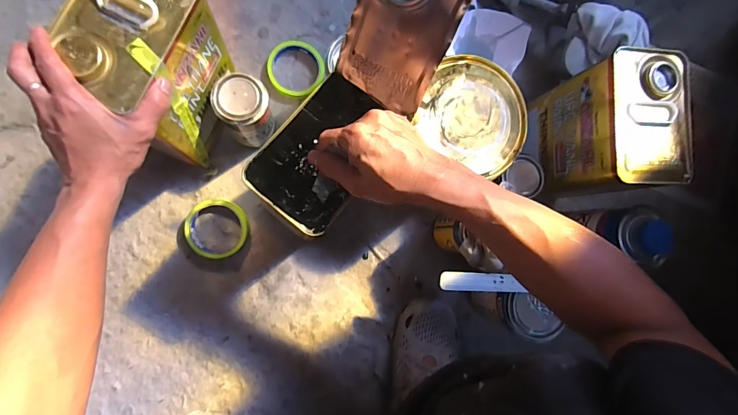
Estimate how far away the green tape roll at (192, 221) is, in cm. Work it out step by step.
Opposite edges: (182, 229), (249, 229)
Physical size: about 10.8 cm
Size in the image = 249 - 182 = 67 px
Focal length: about 370 px
Distance = focal length * physical size / size in the image = 370 * 10.8 / 67 = 59.6 cm
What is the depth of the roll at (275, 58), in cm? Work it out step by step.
Opposite edges: (265, 68), (325, 68)
Physical size: about 10.3 cm
Size in the image = 325 - 265 = 60 px
Distance = focal length * physical size / size in the image = 370 * 10.3 / 60 = 63.5 cm
